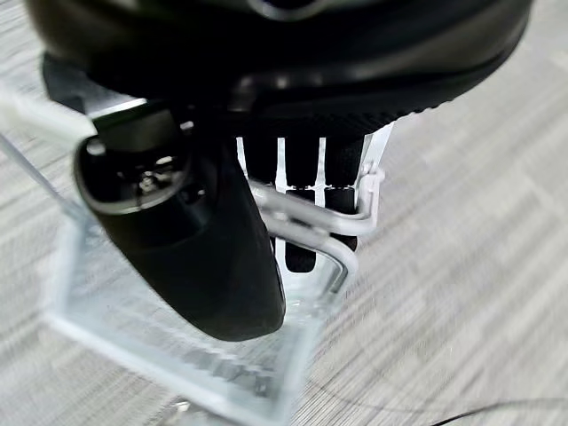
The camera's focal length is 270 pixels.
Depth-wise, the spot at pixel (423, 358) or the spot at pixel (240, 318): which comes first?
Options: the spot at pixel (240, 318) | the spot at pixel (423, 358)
the spot at pixel (240, 318)
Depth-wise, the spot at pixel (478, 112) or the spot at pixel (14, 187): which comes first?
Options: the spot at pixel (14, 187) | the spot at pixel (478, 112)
the spot at pixel (14, 187)
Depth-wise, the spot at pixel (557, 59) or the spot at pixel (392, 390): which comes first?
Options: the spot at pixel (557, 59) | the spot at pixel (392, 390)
the spot at pixel (392, 390)
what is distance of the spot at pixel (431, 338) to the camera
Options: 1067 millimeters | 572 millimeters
572 millimeters
